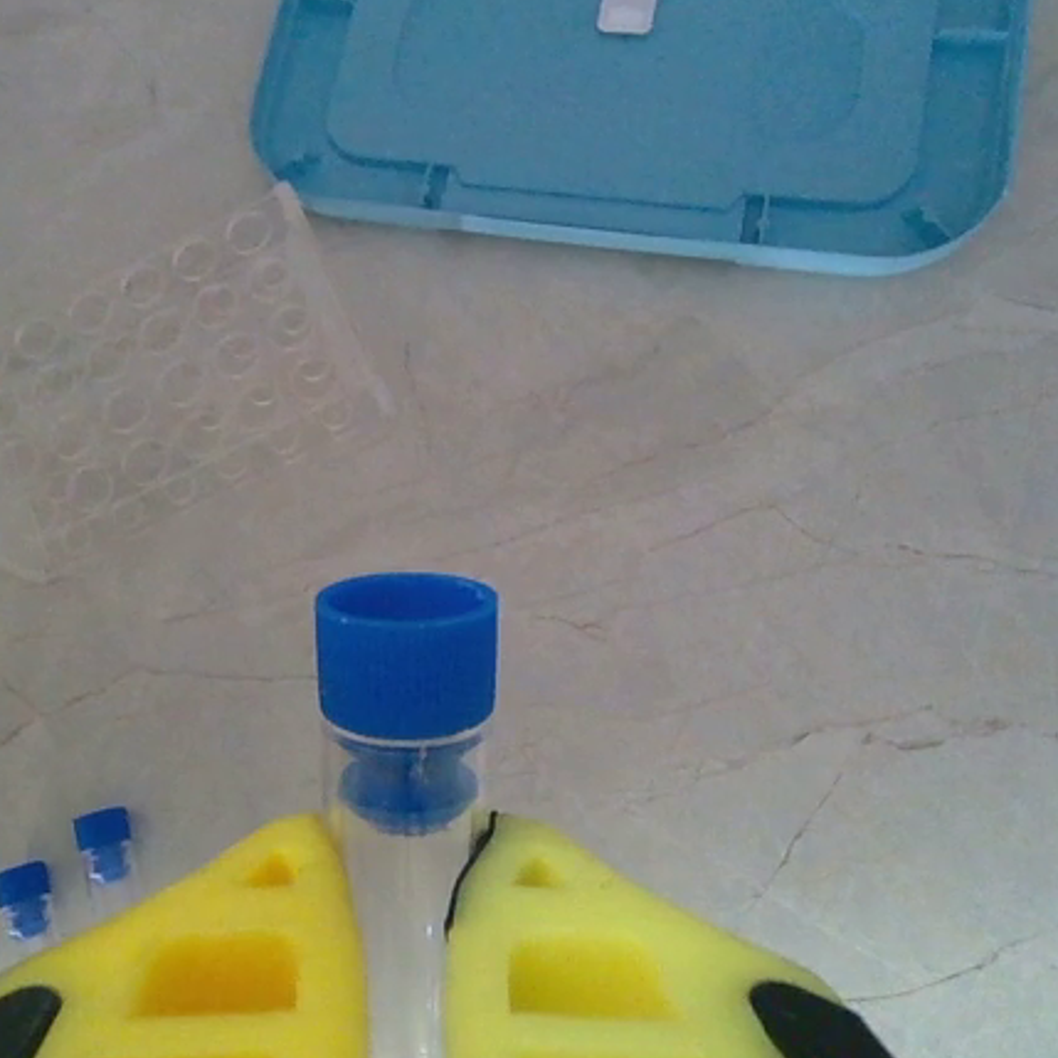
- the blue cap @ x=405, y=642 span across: 1.5 cm
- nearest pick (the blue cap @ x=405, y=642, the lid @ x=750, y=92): the blue cap
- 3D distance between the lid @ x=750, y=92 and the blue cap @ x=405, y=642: 31.0 cm
